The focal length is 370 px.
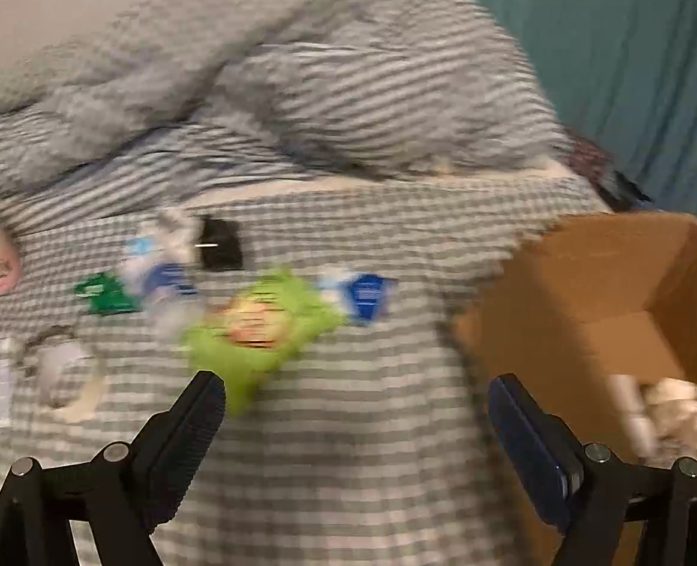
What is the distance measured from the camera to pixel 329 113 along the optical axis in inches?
16.47

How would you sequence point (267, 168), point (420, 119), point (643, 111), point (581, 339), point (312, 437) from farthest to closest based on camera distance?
1. point (643, 111)
2. point (267, 168)
3. point (420, 119)
4. point (312, 437)
5. point (581, 339)

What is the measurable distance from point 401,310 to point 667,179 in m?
2.228

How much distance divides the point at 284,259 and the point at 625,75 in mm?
2107

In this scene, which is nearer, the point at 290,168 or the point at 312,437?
the point at 312,437

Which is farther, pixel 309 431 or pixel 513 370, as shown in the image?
pixel 309 431

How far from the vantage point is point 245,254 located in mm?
422

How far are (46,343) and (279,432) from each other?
0.307 metres

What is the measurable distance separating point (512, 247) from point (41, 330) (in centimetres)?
60.2

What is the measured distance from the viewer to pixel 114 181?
447 mm

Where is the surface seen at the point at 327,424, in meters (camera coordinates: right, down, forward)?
(-0.018, 0.119, 0.294)

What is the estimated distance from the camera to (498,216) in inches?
18.13

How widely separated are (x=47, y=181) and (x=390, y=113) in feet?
1.697

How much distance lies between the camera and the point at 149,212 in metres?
0.479

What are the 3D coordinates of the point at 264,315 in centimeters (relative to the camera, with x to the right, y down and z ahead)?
(-7.7, 2.9, 33.0)

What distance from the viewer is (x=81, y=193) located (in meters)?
0.433

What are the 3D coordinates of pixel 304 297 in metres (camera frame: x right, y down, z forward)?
(-0.042, 0.014, 0.348)

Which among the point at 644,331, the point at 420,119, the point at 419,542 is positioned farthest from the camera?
the point at 420,119

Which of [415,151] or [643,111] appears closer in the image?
[415,151]

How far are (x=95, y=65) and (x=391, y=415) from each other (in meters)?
0.515

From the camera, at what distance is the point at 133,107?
0.370 metres

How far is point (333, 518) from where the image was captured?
0.239 meters

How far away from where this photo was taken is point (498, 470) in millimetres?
256
